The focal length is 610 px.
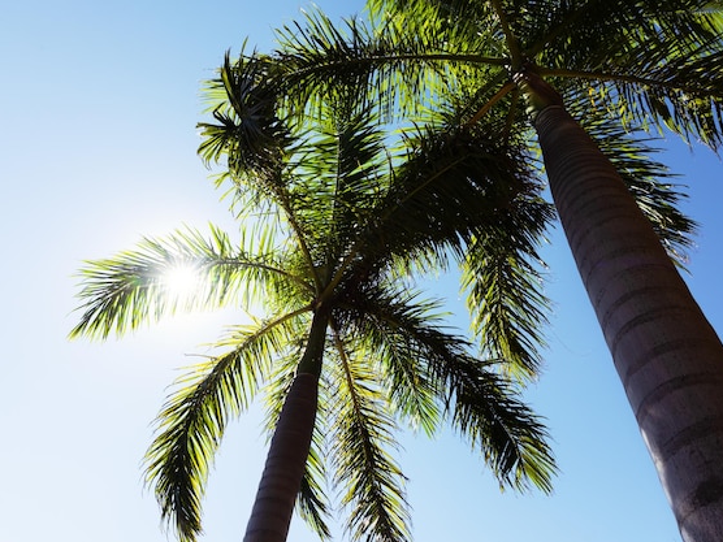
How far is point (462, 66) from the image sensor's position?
770cm

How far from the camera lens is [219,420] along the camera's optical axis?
8.10m

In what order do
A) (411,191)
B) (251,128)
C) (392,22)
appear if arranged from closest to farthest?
(251,128) < (411,191) < (392,22)

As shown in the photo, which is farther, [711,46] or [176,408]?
[176,408]

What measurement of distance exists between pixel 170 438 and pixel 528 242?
5.08 metres

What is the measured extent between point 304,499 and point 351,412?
1418 mm

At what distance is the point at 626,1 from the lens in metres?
5.78

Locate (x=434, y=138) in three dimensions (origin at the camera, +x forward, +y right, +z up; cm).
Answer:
(626, 75, 136)

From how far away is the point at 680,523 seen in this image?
7.13ft

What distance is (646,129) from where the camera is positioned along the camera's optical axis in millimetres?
7280

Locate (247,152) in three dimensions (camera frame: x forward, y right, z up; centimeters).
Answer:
(574, -106, 110)

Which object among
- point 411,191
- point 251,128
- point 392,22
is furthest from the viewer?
point 392,22

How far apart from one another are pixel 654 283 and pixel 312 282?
5.92m

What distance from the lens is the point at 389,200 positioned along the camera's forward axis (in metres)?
6.62

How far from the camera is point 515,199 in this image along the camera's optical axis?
640cm

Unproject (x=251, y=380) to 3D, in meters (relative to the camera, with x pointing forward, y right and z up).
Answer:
(8.55, -1.53, -1.52)

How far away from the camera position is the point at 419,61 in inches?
289

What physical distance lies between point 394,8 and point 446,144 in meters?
2.50

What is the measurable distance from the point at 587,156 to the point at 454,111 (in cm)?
363

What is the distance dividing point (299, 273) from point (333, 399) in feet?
6.93

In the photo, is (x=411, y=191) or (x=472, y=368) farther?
(x=472, y=368)

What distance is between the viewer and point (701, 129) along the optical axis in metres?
6.17

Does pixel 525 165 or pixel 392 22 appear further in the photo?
pixel 392 22
